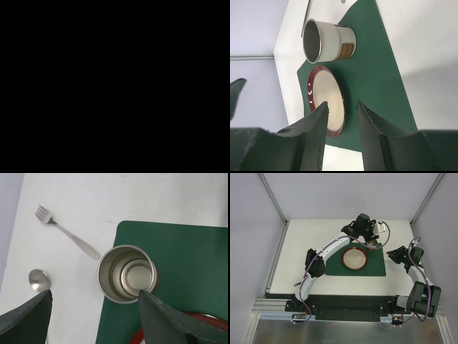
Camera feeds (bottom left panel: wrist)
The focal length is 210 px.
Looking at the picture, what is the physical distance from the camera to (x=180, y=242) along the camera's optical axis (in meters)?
0.339

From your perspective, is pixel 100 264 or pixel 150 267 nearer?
pixel 100 264

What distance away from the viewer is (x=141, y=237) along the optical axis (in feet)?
1.189

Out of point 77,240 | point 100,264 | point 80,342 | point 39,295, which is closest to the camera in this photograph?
point 39,295

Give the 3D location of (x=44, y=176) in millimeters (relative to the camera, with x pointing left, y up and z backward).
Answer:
(159, 186, -470)

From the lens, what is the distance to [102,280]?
28.5 centimetres

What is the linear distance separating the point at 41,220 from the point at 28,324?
0.376 metres

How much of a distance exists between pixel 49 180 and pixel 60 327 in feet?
1.057

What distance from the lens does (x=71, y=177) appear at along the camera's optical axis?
0.441 m

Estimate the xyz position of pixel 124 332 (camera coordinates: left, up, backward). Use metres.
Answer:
(-0.018, -0.125, -0.344)

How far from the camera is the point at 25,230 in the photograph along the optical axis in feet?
1.522

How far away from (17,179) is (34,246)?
173 mm

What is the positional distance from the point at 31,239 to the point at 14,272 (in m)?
0.086

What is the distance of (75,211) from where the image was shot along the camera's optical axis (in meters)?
0.421

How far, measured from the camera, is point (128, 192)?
38.6 cm

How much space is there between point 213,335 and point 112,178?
14.92 inches

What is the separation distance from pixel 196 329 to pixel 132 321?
275 millimetres

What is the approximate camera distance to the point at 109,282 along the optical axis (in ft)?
0.997

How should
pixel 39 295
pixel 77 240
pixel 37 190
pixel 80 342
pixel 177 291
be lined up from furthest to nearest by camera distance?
1. pixel 37 190
2. pixel 77 240
3. pixel 80 342
4. pixel 177 291
5. pixel 39 295

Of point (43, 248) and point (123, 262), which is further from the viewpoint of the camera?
point (43, 248)

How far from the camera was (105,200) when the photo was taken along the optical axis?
1.310 feet

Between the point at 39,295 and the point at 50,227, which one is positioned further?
the point at 50,227

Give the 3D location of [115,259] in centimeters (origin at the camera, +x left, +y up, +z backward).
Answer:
(-0.2, -0.1, -30.7)
